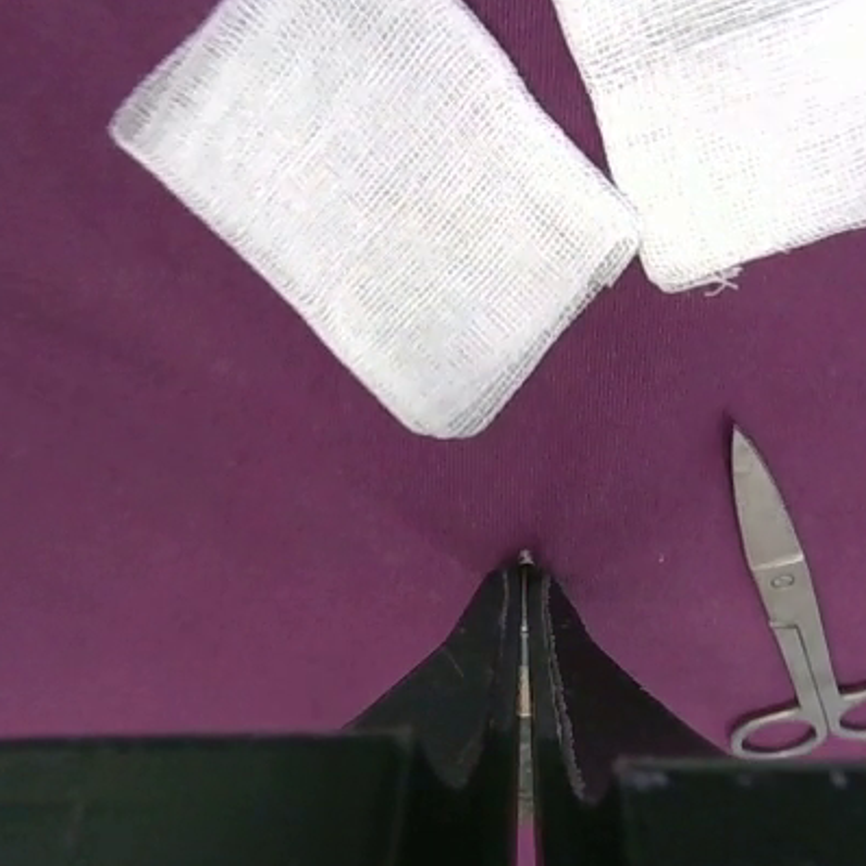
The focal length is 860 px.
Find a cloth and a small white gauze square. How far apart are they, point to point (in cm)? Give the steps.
Cloth: at (769, 85), depth ≈ 12.2 cm
Small white gauze square: at (344, 122), depth ≈ 12.5 cm
Difference in the image plane ≈ 6.2 cm
Depth difference = 12.5 - 12.2 = 0.3 cm
Distance = √(difference in the image plane² + depth difference²) = √(6.2² + 0.3²) = 6.2 cm
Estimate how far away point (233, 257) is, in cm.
13.9
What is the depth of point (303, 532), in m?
0.181
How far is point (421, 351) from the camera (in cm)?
15.1
